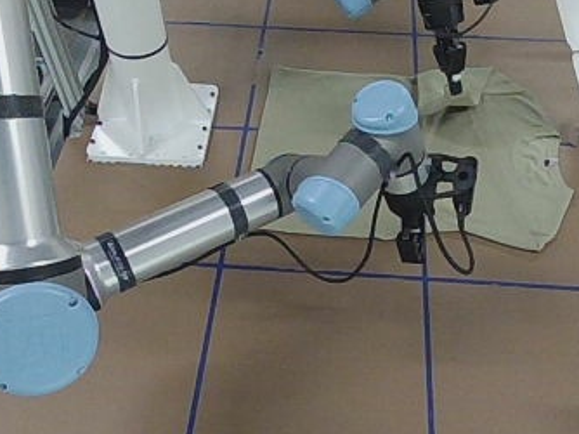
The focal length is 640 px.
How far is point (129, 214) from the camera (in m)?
1.33
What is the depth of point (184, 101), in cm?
141.4
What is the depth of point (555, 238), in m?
1.30
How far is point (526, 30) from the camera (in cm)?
171.1
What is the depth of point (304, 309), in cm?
119.1
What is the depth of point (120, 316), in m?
1.19
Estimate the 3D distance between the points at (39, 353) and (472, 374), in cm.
75.2
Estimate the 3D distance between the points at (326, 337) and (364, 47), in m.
0.88
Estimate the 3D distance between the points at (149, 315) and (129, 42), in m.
0.53
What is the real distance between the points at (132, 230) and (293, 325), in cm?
44.5
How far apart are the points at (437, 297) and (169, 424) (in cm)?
54.4
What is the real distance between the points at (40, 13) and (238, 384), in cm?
81.5
